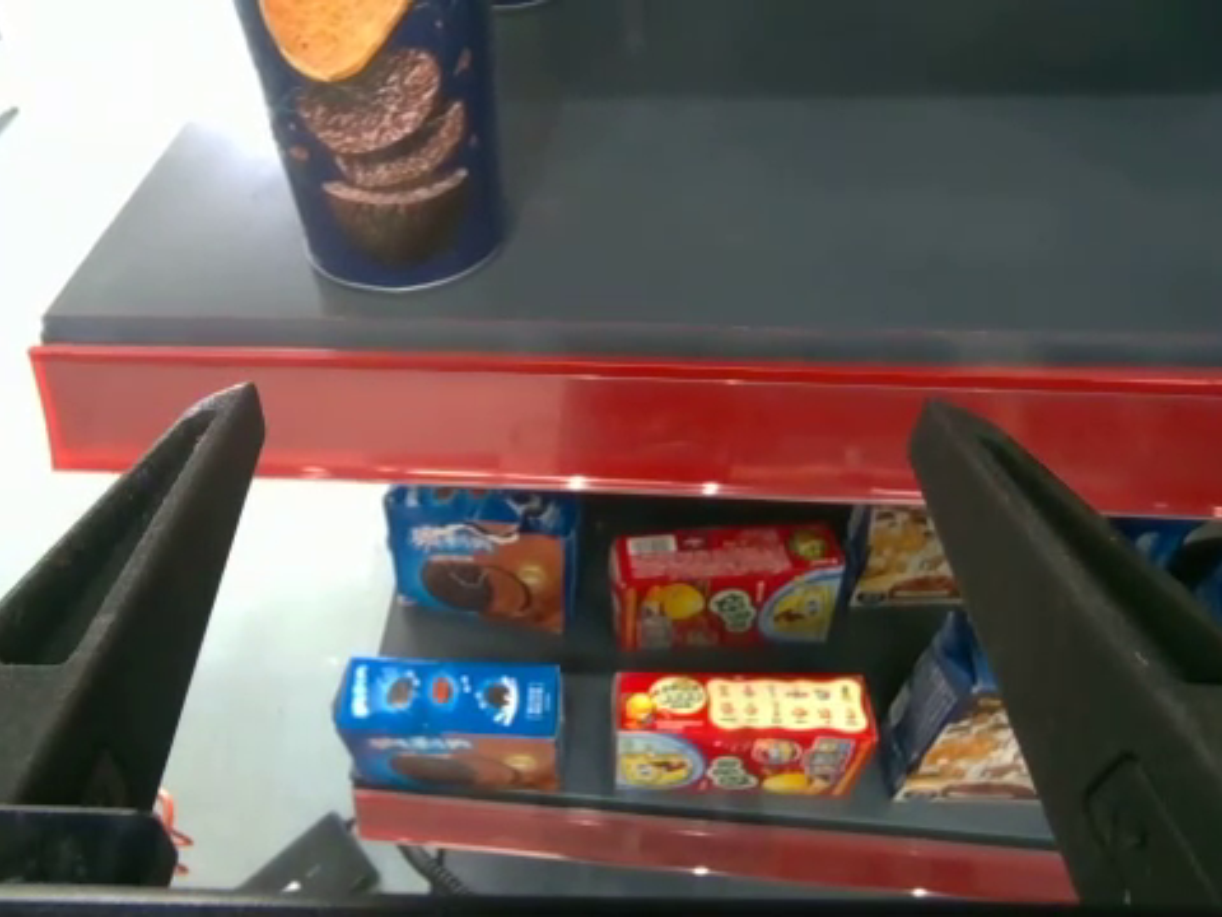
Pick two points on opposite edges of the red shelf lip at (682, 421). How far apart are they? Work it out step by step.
Actual size ≈ 3.9 cm
Edge pixels: (679, 492), (685, 362)
Size in the image = √((685 − 679)² + (492 − 362)²) = 130 px
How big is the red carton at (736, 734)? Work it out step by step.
Actual size ≈ 14.7 cm
Edge pixels: (616, 733), (873, 736)
Size in the image = √((873 − 616)² + (736 − 733)²) = 257 px
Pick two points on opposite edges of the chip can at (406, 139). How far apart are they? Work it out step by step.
Actual size ≈ 6.0 cm
Edge pixels: (280, 148), (496, 133)
Size in the image = √((496 − 280)² + (148 − 133)²) = 217 px
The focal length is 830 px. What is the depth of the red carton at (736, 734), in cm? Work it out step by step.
Depth = focal length × actual size / size in the image = 830 × 14.7 / 257 = 47.5 cm
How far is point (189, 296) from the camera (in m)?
0.254
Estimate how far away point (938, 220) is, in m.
0.253
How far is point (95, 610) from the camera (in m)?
0.088
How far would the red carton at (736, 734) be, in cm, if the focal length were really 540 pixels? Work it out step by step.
Depth = focal length × actual size / size in the image = 540 × 14.7 / 257 = 30.9 cm
